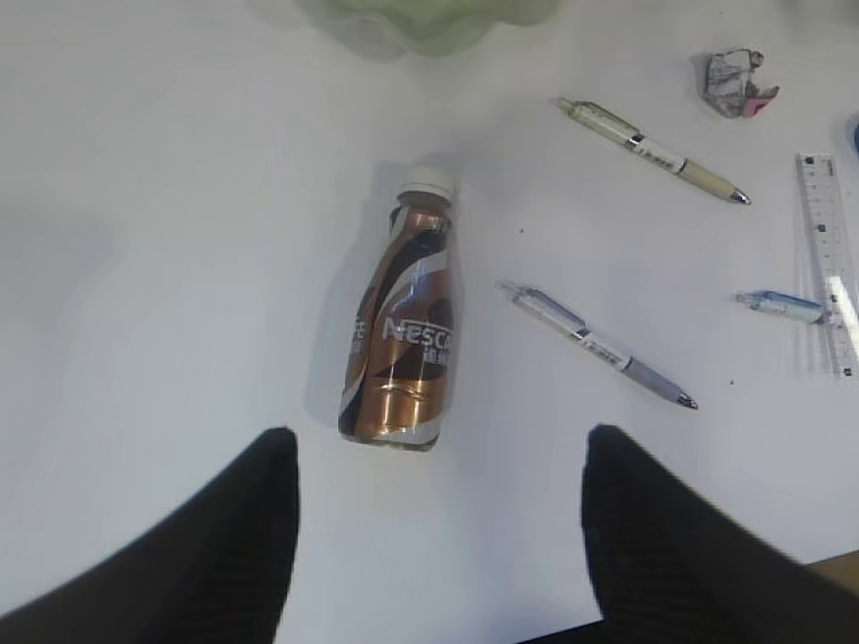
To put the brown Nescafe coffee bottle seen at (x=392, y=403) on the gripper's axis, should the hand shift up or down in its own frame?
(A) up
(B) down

(B) down

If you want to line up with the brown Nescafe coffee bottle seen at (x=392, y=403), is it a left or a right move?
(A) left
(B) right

(A) left

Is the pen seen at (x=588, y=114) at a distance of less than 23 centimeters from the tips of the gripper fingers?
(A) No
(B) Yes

(A) No

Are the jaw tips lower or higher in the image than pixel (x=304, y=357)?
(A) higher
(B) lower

(B) lower

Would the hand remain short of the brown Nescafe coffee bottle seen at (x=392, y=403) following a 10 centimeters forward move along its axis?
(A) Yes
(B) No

(A) Yes

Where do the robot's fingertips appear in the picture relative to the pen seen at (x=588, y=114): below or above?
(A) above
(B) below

(B) below

